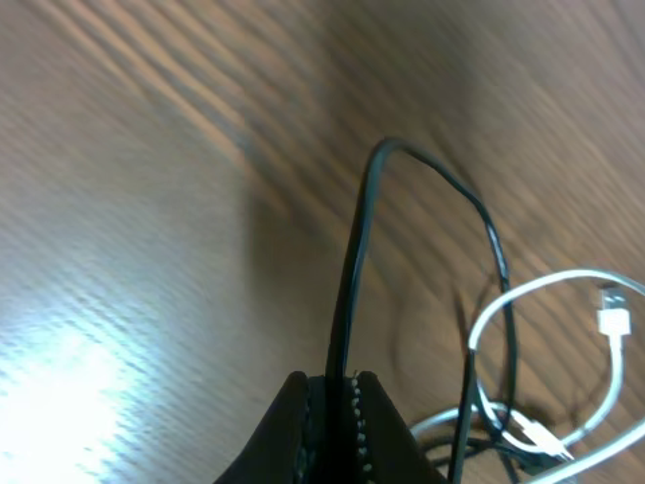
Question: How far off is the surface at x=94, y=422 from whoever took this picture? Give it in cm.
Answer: It's about 18.3 cm away.

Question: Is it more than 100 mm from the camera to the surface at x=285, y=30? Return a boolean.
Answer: true

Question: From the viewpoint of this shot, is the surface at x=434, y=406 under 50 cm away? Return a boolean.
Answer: true

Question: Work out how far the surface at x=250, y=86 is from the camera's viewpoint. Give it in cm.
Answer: About 19.4 cm.

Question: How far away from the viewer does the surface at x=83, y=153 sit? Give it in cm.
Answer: Looks like 17.9 cm.

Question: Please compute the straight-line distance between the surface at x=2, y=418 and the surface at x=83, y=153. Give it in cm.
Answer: Straight line: 11.0 cm.

